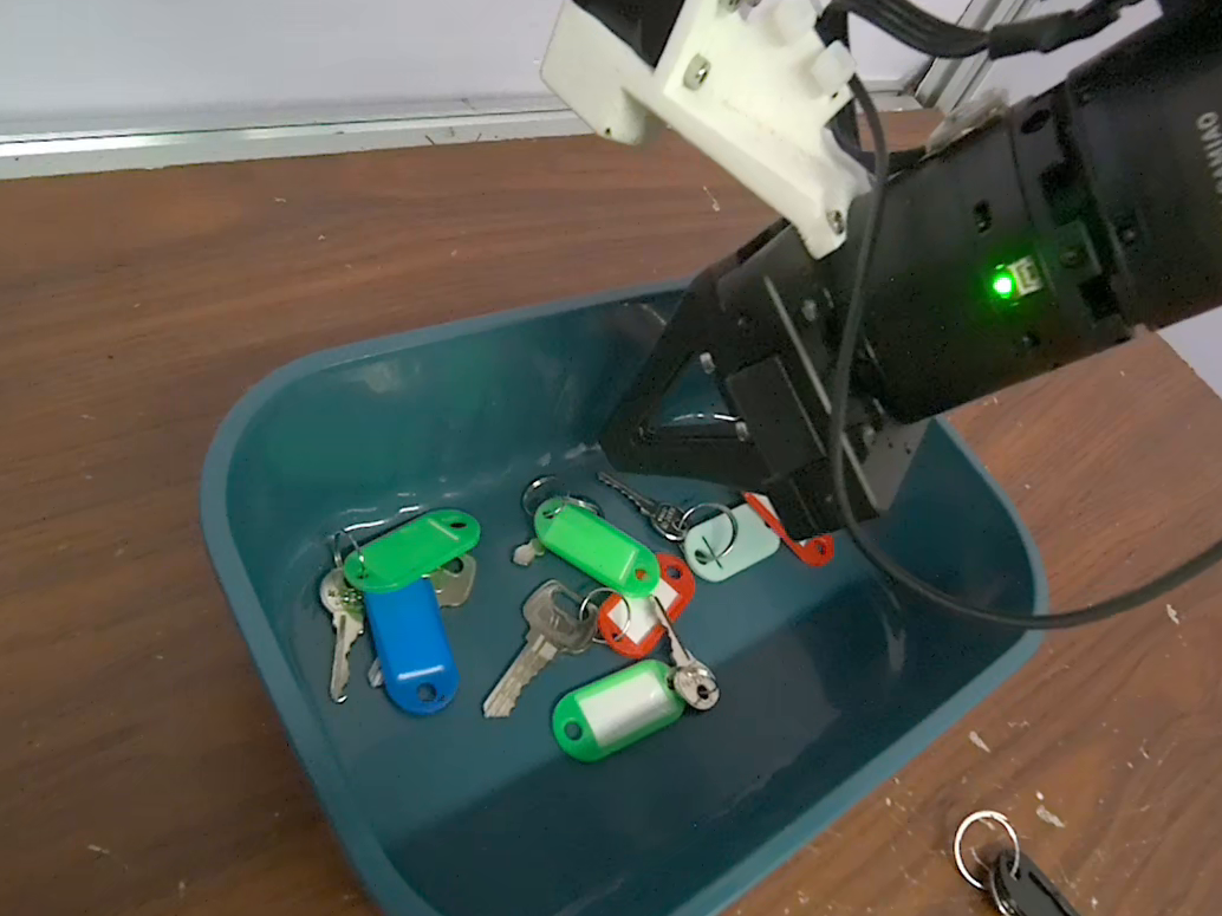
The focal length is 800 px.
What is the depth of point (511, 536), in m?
0.29
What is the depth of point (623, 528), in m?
0.31
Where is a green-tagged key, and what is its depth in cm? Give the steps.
Pixel: (391, 562)
Endpoints: (350, 584), (473, 518)
Apparent span = sqrt((473 - 350)^2 + (584 - 518)^2) = 140 px
Physical span: about 4.7 cm
Depth = focal length * physical span / apparent span = 800 * 4.7 / 140 = 26.9 cm
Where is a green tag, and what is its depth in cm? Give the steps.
Pixel: (628, 705)
Endpoints: (555, 738), (671, 688)
Apparent span = sqrt((671 - 555)^2 + (738 - 688)^2) = 126 px
Physical span: about 4.2 cm
Depth = focal length * physical span / apparent span = 800 * 4.2 / 126 = 26.7 cm
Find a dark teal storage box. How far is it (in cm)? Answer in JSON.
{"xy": [548, 868], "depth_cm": 23.5}
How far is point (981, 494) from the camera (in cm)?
29.4
